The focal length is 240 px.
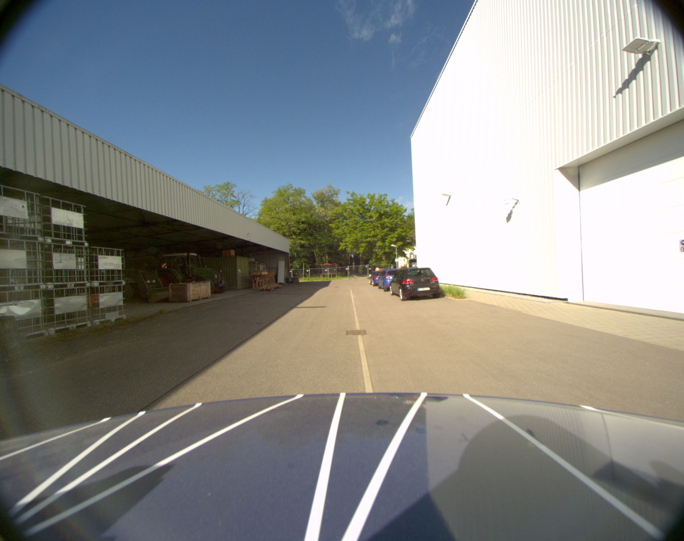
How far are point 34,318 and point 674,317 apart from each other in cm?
1497

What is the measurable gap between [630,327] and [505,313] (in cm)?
256

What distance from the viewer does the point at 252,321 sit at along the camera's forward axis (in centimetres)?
788

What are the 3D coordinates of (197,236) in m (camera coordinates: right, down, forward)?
(-12.84, -3.20, 21.13)

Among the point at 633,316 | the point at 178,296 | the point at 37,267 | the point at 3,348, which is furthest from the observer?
the point at 178,296

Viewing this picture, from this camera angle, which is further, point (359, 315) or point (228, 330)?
point (359, 315)

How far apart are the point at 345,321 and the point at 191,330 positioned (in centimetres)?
465

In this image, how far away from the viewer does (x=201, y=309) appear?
10.8 metres

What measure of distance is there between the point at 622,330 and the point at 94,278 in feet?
43.9

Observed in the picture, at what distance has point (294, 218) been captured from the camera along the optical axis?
131 ft

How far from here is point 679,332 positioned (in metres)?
4.82

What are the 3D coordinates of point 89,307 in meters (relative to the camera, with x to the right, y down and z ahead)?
(-7.25, 0.99, 6.87)

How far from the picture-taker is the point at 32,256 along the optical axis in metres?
6.46

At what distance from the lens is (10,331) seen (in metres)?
4.55

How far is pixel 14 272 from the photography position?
529 cm

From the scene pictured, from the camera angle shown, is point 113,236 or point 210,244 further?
point 210,244

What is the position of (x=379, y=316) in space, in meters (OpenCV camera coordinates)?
(1.31, 1.54, 8.66)

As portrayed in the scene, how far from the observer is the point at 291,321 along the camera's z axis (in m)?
7.98

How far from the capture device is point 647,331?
5.01m

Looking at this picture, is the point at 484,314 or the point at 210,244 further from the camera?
the point at 210,244

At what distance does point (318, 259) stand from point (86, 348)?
157 ft

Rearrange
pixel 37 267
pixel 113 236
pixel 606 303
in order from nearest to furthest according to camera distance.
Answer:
pixel 37 267
pixel 606 303
pixel 113 236

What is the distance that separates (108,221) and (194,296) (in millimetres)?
7714
